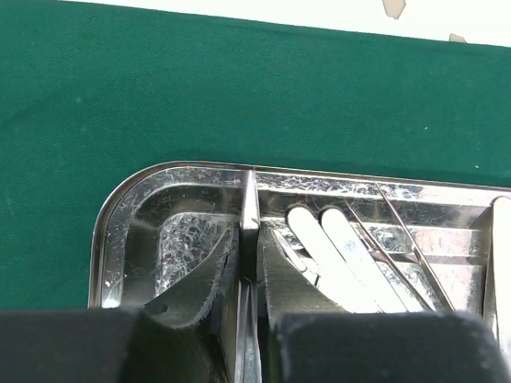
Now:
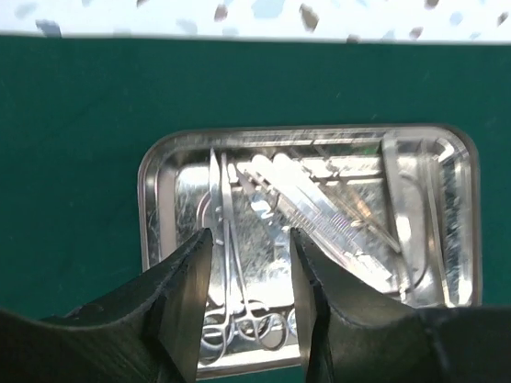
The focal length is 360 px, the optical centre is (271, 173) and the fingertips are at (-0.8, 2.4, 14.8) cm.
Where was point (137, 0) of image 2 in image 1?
out of view
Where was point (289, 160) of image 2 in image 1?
[345, 222]
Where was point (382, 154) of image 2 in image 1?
[489, 229]
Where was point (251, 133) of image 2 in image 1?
[291, 175]
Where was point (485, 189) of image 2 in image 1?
out of view
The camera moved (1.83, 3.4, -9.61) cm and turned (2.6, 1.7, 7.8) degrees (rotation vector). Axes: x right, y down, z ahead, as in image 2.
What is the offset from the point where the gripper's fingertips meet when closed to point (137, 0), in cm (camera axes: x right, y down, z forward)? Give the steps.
Match in image 1: out of view, so can't triangulate
Estimated depth ≈ 23.6 cm
Right of the camera ≈ -8.9 cm
Down from the camera ≈ -11.5 cm
From the fingertips = (right, down, depth) − fingertips = (-8.9, -11.5, 23.6) − (-0.8, 2.4, 14.8) = (-8.1, -13.9, 8.8) cm
Would the fingertips close on that exact spot? no
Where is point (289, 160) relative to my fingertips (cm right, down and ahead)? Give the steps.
Match in image 1: (345, 222)
Lens distortion: small
With the camera's turn undone = (345, 222) rotated by (-2.6, -1.7, -7.8) degrees = (341, 229)
Disparity in y = 229 − 160 = 69 px
Pixels from centre = 229 − 173 = 56 px
Depth = (focal length × move down − pixels from centre × move ahead) / disparity = (360 × 3.4 − 56 × (-9.61)) / 69 = (1224 − (-538.16)) / 69 = 1762.16 / 69 = 25.5 cm
Right of the camera = (x − centre x) × depth / focal length = (289 − 271) × 25.5 / 360 = 1.3 cm
Down from the camera = (y − centre y) × depth / focal length = (160 − 173) × 25.5 / 360 = -0.9 cm
From the fingertips = (right, down, depth) − fingertips = (1.3, -0.9, 25.5) − (-0.8, 2.4, 14.8) = (2.1, -3.3, 10.7) cm
Would the fingertips close on that exact spot? no
